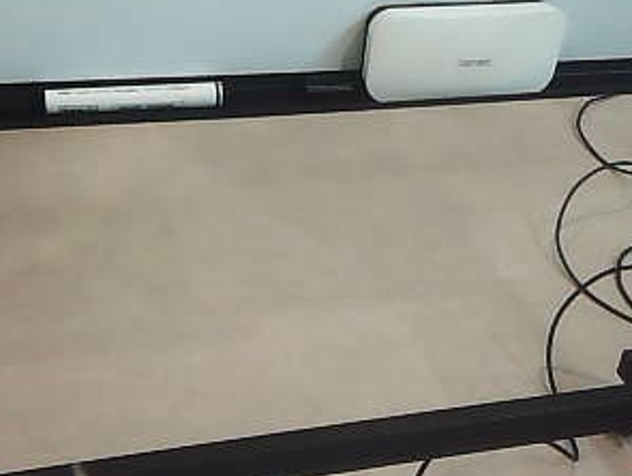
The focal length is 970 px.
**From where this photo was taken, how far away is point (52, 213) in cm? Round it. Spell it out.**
one hundred sixty-five centimetres

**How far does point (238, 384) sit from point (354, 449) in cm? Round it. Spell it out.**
fifty-three centimetres

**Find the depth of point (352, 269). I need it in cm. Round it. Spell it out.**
one hundred sixty-one centimetres

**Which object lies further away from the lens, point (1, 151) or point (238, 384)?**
point (1, 151)

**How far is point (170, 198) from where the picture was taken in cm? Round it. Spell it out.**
one hundred seventy-two centimetres

